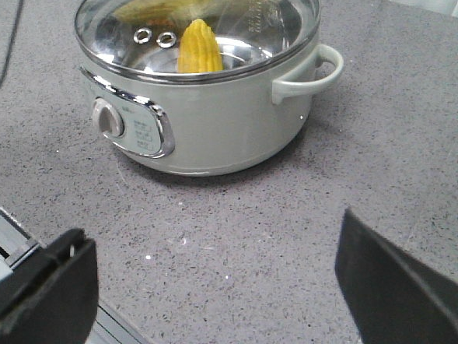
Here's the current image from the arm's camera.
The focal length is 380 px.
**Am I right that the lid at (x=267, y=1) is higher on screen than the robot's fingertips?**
Yes.

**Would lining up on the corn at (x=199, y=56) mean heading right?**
no

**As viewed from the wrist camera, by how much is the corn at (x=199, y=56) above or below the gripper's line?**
It's 2.0cm up.

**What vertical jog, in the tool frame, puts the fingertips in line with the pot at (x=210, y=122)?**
The up/down move of the end effector in its own frame that lines it up with the pot at (x=210, y=122) is 2.4cm down.

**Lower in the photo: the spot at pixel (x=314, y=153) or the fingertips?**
The fingertips are lower in the photo.

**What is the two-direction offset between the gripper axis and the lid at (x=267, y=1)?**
Approximately 6.3cm to the right and 7.3cm up.

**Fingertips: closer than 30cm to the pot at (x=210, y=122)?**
yes

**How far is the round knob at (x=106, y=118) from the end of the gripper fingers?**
Around 26.2cm to the round knob at (x=106, y=118).

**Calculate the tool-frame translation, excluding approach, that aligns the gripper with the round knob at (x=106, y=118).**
The gripper should go 9.8cm to the left and 2.8cm down.

